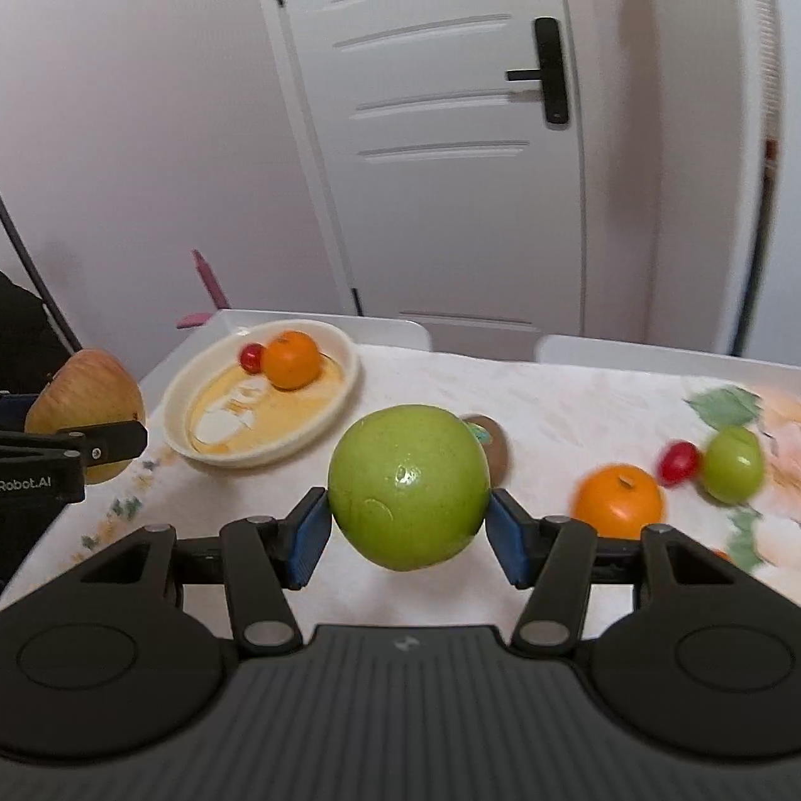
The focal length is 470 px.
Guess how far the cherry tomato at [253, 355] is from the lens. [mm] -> Roughly 467 mm.
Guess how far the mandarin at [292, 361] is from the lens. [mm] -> Roughly 426 mm.
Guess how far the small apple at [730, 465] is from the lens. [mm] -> Roughly 250 mm.
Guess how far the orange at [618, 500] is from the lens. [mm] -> Roughly 246 mm.
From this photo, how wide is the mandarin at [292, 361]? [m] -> Roughly 0.058 m.
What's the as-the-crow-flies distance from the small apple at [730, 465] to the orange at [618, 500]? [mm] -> Roughly 91 mm.
